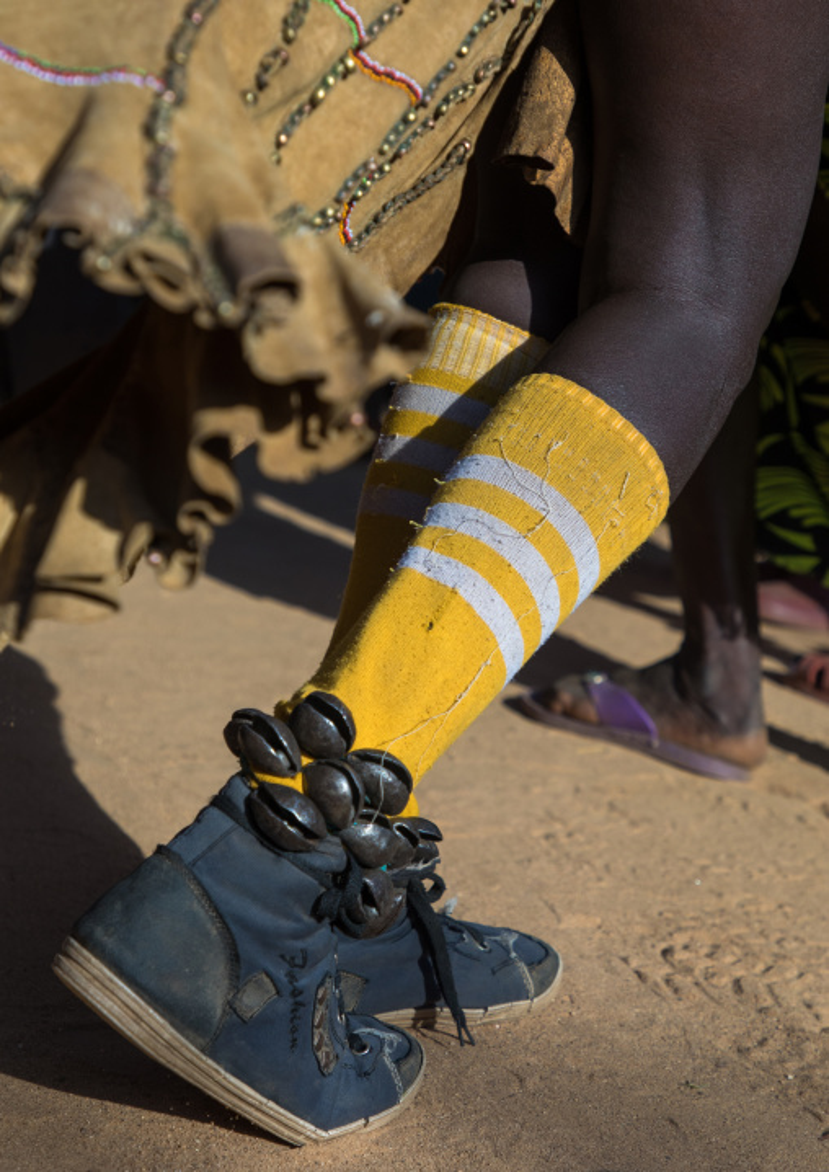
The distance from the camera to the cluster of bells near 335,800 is 108.3 cm.
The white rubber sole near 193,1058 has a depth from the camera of 107.5 cm.
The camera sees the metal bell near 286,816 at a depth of 107.8 cm.
